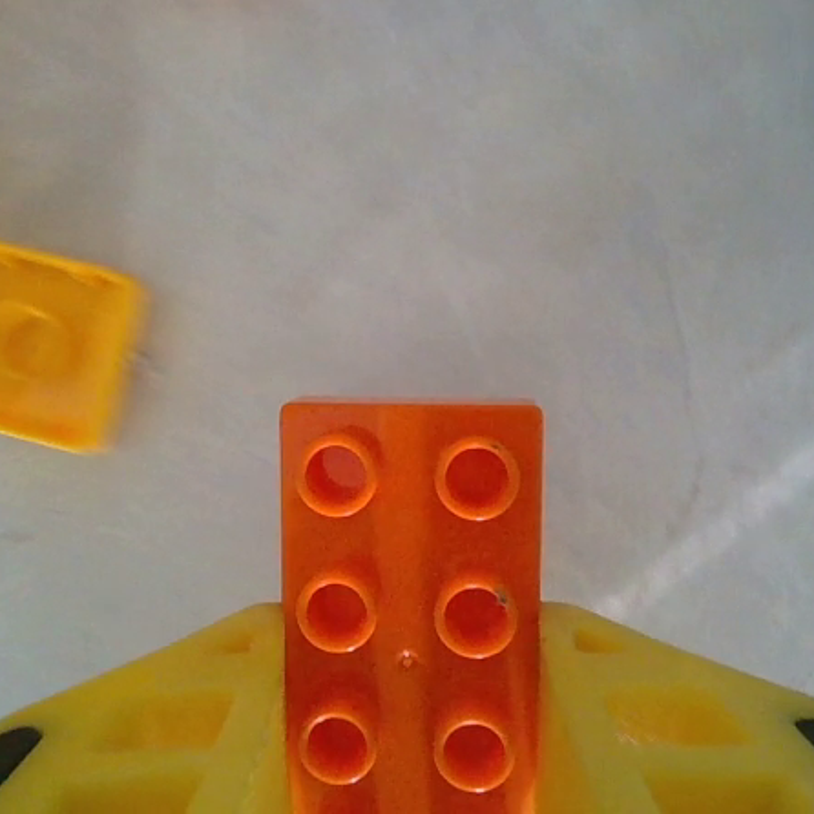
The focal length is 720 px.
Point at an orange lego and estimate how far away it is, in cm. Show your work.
Position in the image: (411, 511)
Opposite edges: (285, 606), (539, 606)
Size in pixels = 539 − 285 = 254 px
Actual size ≈ 2.8 cm
Depth = focal length × actual size ÷ size in pixels = 720 × 2.8 ÷ 254 = 7.9 cm
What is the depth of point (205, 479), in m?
0.13
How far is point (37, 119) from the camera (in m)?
0.14
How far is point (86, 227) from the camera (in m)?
0.14
